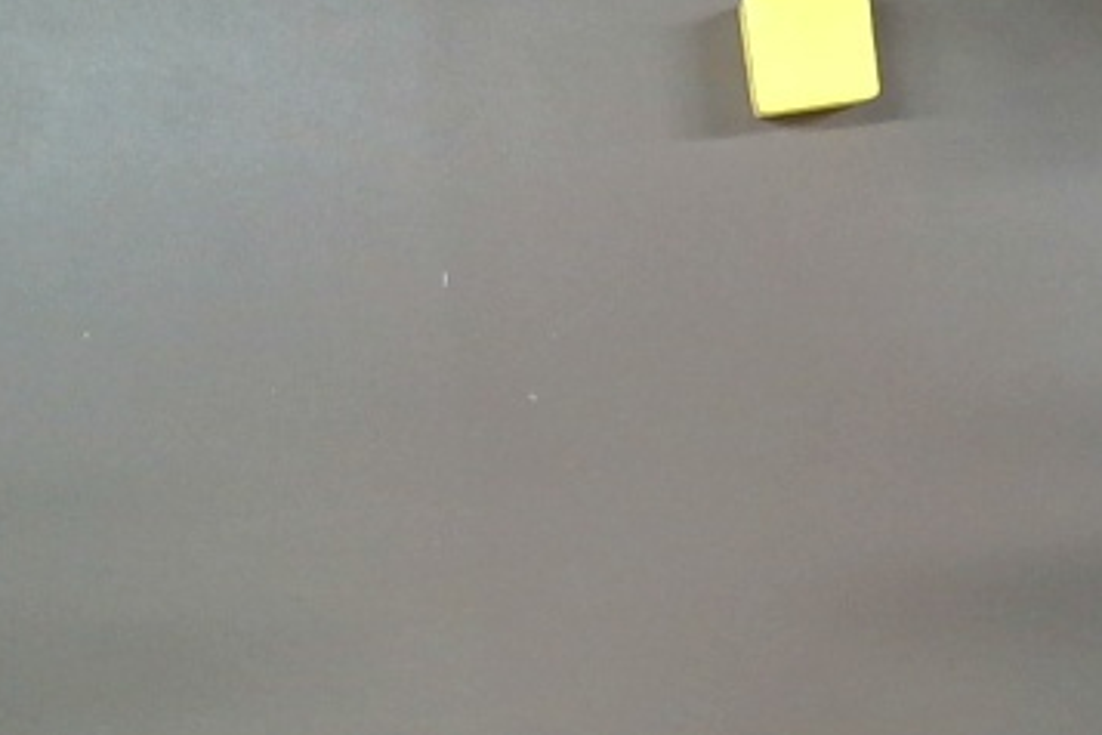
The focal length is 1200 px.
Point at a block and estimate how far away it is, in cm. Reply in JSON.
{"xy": [804, 44], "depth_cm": 47.6}
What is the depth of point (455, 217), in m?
0.55
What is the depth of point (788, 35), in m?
0.47
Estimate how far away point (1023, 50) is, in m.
0.52
